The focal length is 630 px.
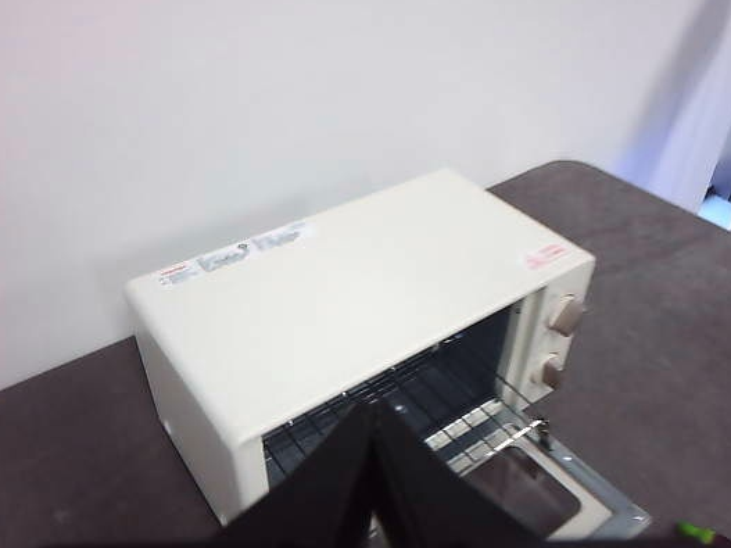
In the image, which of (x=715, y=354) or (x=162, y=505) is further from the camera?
(x=715, y=354)

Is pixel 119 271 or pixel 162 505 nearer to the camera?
pixel 162 505

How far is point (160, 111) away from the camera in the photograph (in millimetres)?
661

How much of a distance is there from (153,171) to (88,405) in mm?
266

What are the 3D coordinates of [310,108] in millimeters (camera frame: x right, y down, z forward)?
(-67, -201, 774)

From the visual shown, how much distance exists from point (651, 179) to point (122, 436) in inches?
49.16

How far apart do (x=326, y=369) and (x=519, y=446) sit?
250 millimetres

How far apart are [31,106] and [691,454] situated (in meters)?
0.72

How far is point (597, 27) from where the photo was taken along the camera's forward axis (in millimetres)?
1032

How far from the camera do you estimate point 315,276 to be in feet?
1.76

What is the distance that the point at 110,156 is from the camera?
65.5 centimetres

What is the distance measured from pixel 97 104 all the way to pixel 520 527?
63.9cm

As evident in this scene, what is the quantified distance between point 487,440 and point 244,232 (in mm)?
405

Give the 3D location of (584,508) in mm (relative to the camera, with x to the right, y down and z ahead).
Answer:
(190, 204, 542)

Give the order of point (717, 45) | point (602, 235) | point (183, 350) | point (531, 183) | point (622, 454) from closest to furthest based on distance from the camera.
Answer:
point (183, 350)
point (622, 454)
point (602, 235)
point (531, 183)
point (717, 45)

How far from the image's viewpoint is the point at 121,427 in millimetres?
665

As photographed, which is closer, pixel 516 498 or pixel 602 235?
pixel 516 498

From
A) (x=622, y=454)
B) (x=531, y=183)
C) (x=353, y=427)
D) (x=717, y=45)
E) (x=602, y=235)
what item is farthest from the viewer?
(x=717, y=45)

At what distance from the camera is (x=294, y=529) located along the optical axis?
0.08m

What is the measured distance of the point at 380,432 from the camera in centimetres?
11.1

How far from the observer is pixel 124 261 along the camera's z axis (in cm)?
72.7

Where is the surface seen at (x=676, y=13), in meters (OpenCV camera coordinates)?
(0.559, -0.470, 1.149)

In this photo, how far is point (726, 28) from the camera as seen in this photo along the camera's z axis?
1289 millimetres
